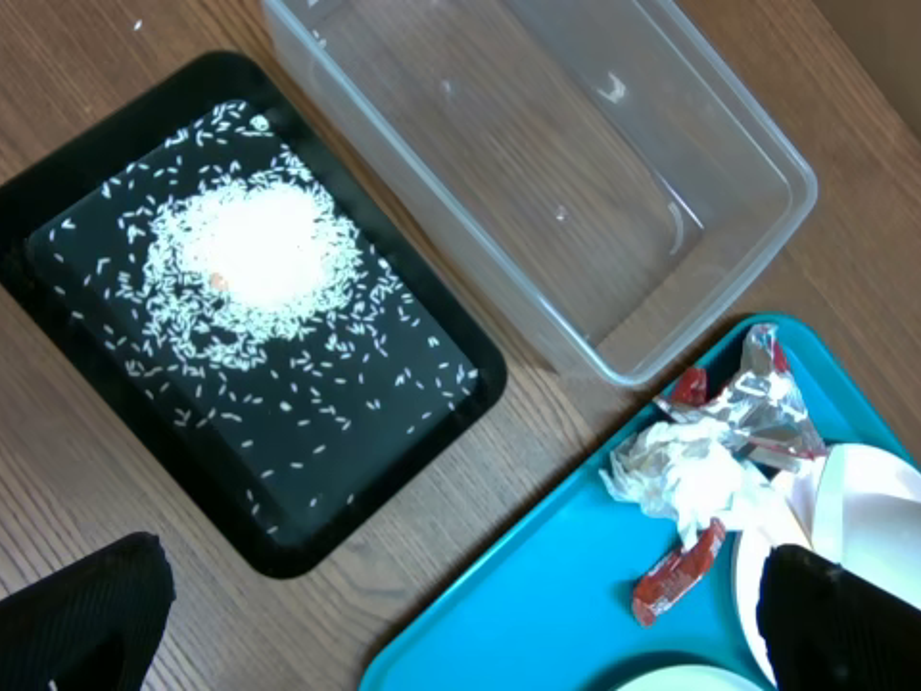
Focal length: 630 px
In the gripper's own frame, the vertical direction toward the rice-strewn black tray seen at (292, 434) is down.
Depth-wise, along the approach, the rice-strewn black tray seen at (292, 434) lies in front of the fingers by 0.25 metres.
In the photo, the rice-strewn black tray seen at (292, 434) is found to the left of the gripper.
